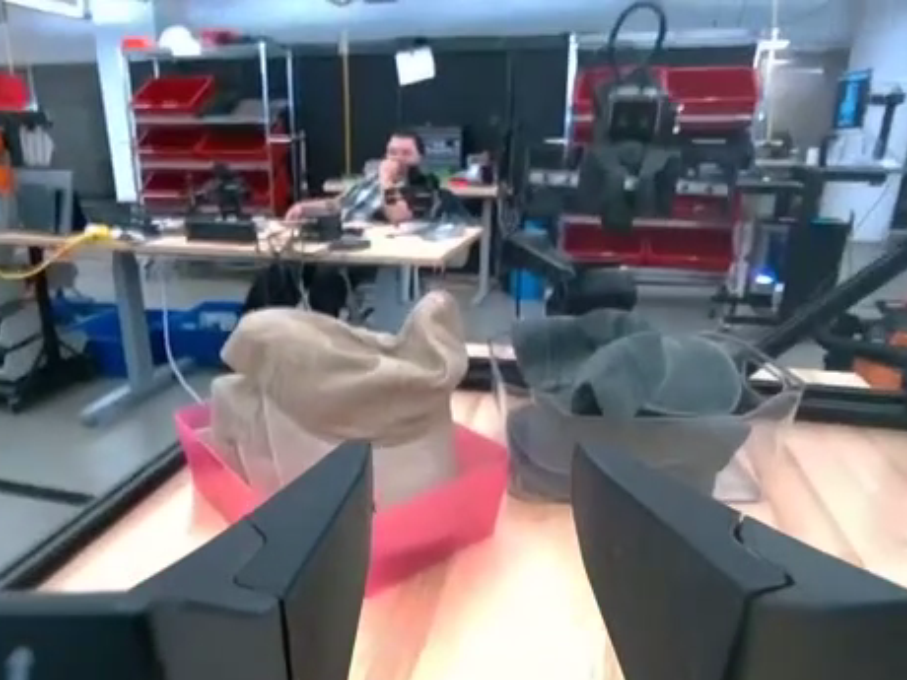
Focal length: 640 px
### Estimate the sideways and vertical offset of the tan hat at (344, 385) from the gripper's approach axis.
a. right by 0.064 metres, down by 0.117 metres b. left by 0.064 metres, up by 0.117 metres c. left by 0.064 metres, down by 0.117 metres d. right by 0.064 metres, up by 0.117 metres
c

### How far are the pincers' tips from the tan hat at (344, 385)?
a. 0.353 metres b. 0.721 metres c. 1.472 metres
a

